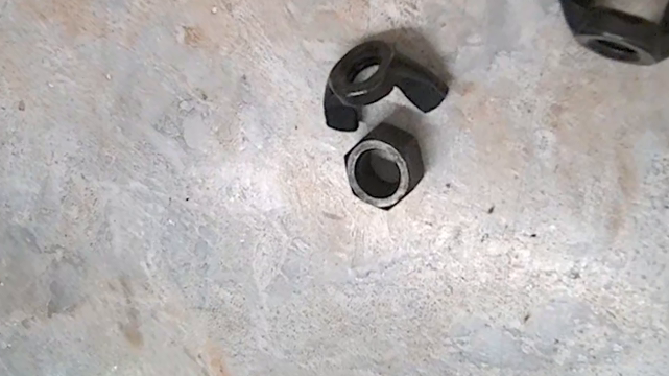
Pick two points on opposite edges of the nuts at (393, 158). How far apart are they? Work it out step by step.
Actual size ≈ 2.5 cm
Edge pixels: (354, 193), (416, 139)
Size in the image = √((416 - 354)² + (193 - 139)²) = 82 px
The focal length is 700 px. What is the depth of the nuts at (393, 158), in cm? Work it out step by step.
Depth = focal length · actual size / size in the image = 700 · 2.5 / 82 = 21.3 cm
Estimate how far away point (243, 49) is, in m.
0.227
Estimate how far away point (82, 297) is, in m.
0.288
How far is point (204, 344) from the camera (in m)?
0.270
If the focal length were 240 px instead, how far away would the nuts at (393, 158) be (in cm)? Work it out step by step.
Depth = focal length · actual size / size in the image = 240 · 2.5 / 82 = 7.3 cm
